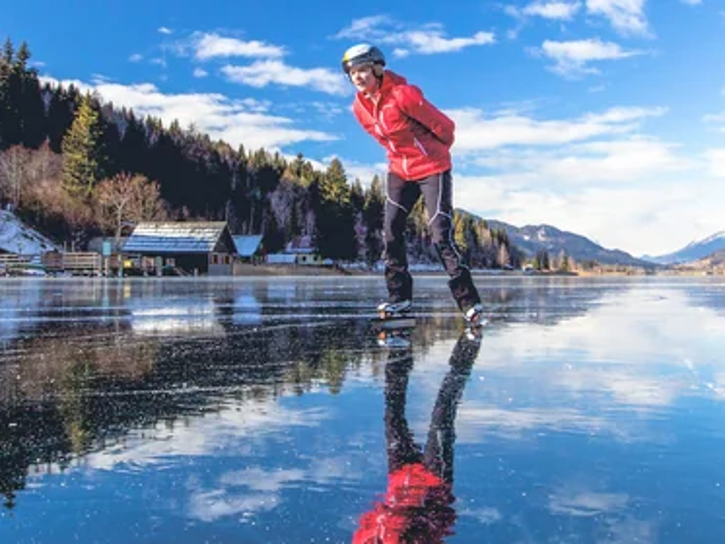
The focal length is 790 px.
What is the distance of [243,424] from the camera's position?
2908 millimetres

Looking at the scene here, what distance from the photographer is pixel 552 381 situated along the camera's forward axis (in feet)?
13.2

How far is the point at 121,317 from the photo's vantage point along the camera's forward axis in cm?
899

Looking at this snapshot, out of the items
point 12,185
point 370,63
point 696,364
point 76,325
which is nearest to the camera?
point 696,364

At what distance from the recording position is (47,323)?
8.02m

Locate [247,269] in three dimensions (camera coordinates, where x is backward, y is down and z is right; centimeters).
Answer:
(-5910, -22, -851)

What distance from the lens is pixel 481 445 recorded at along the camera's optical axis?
2566 mm

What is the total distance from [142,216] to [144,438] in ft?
236

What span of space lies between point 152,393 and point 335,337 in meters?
3.05

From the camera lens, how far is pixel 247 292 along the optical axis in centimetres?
2033

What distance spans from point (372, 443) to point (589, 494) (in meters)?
0.78

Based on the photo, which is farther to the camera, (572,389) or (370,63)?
(370,63)

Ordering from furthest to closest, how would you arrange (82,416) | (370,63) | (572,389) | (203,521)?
(370,63), (572,389), (82,416), (203,521)

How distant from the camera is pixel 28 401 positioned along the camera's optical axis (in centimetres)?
336

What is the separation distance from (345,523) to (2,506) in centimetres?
84

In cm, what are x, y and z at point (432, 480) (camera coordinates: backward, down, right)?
(-214, 57, 19)

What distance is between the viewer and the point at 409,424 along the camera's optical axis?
9.60ft

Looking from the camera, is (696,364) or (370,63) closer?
(696,364)

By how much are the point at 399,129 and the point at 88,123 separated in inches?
2799

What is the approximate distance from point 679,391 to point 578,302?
1057 cm

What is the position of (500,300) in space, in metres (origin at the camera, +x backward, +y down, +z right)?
(-15.17, 0.54, 2.67)

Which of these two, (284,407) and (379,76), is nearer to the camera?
(284,407)

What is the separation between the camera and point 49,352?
5.28 meters
